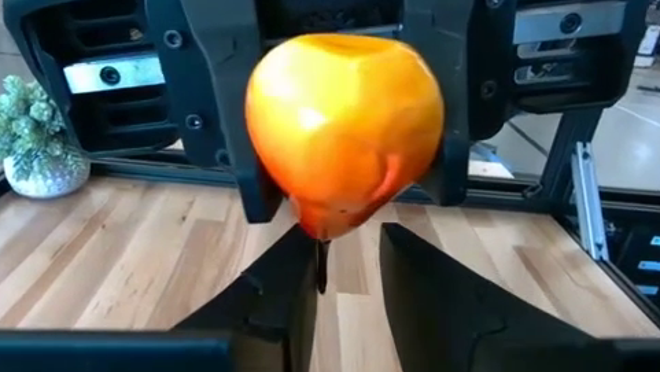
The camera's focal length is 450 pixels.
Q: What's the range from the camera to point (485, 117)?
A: That's 138 millimeters.
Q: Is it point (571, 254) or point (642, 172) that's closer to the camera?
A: It looks like point (571, 254) is nearer.
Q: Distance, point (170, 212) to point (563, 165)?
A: 518 millimeters or so.
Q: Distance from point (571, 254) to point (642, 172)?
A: Around 3147 millimeters.
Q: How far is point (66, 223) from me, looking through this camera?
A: 493 millimeters from the camera.
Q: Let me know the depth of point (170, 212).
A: 543 millimeters.
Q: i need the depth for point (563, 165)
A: It's about 608 millimeters away.
